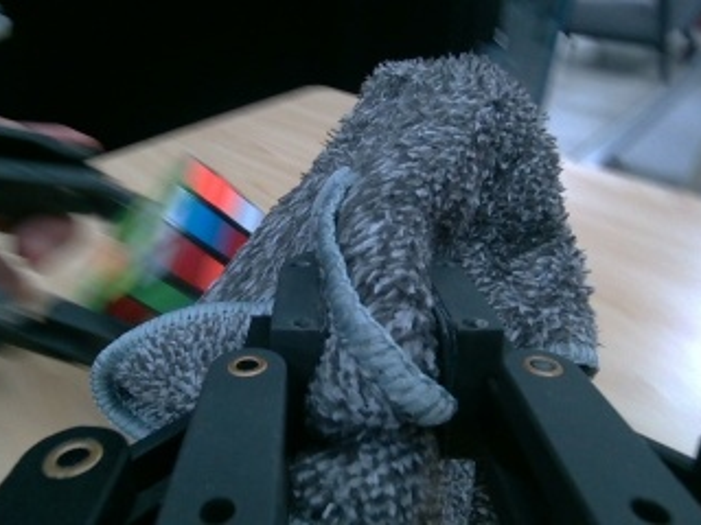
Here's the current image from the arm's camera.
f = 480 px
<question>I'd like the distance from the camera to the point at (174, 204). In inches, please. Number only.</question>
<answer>7.6</answer>
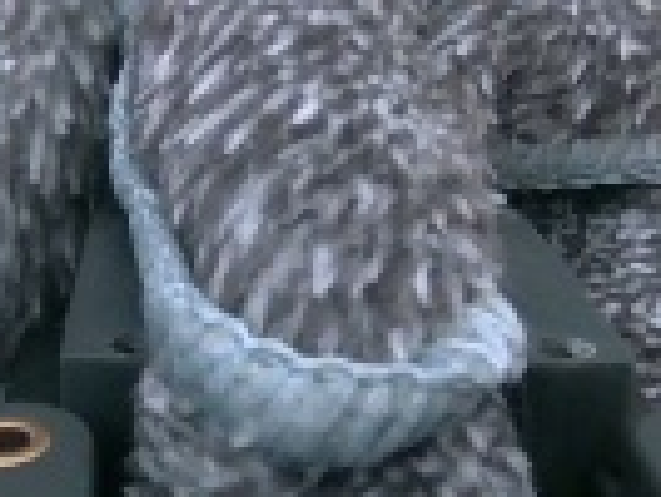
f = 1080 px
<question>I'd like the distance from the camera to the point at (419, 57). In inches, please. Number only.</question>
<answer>3.4</answer>
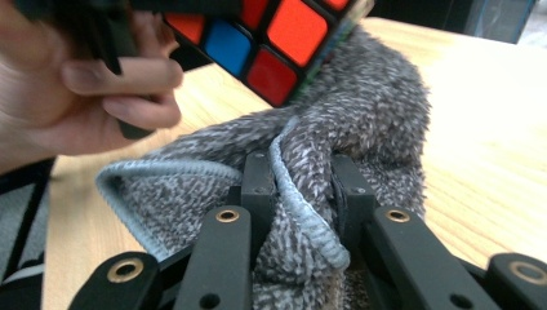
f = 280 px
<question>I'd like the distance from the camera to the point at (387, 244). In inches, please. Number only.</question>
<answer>2.4</answer>
